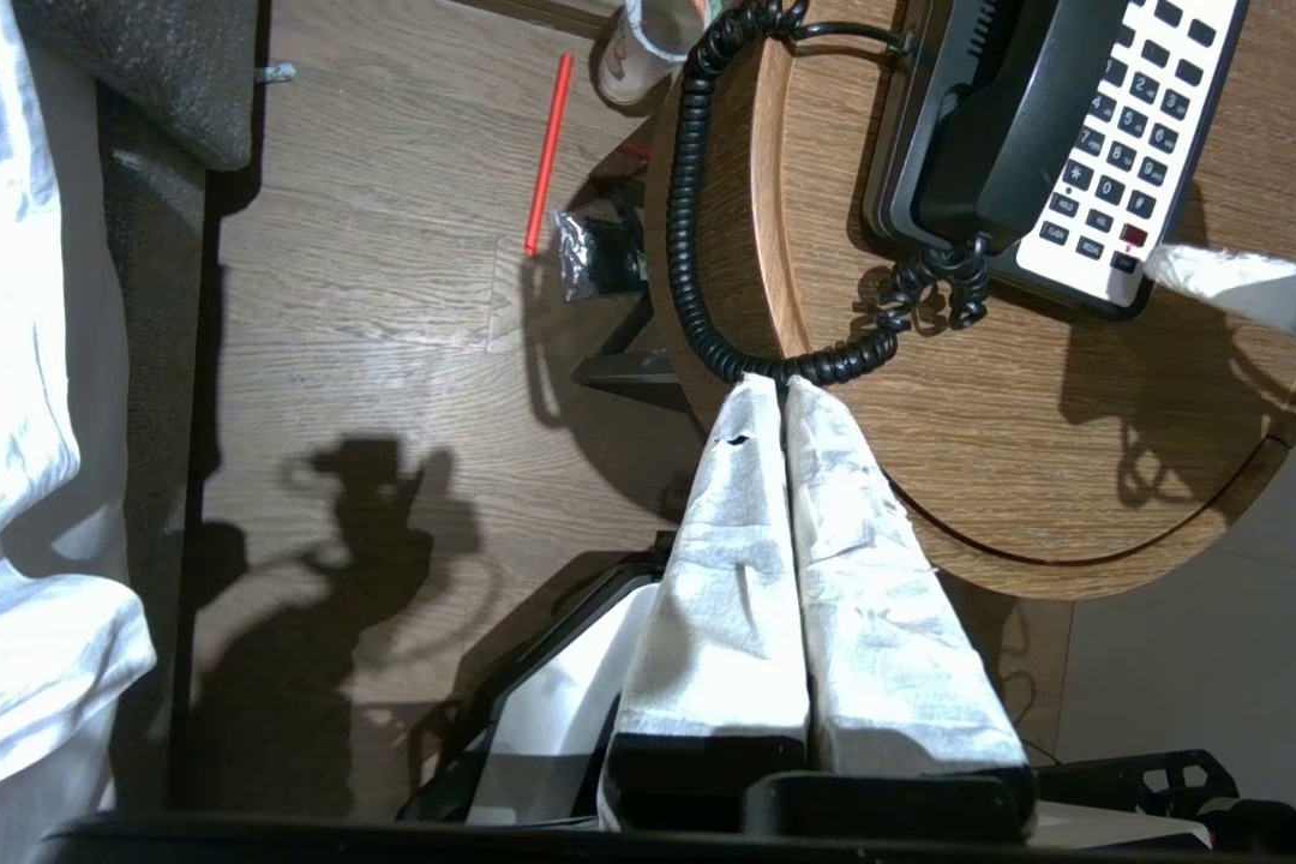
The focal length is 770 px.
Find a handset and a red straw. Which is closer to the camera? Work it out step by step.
Handset: pixel (1005, 120), depth ≈ 29.0 cm
Red straw: pixel (547, 157), depth ≈ 88.3 cm
Comparison: 29.0 < 88.3
Answer: handset
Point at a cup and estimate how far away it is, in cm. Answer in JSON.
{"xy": [645, 49], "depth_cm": 74.1}
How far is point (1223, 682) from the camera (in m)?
0.964
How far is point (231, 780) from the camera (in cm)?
79.1
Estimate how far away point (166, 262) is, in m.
0.551
